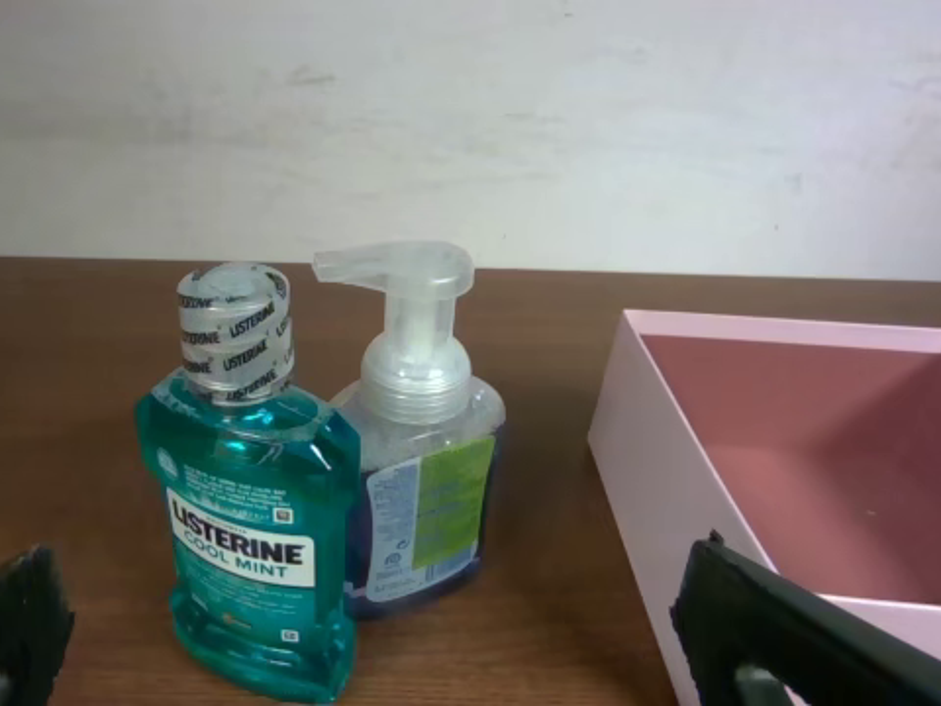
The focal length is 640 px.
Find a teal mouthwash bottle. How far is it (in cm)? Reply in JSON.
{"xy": [247, 444], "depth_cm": 18.6}
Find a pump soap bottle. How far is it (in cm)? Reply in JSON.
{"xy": [426, 414], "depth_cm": 23.1}
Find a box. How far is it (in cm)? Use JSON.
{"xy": [796, 434], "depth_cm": 38.4}
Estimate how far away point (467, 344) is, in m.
0.499
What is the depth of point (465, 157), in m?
0.576
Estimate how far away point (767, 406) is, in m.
0.374
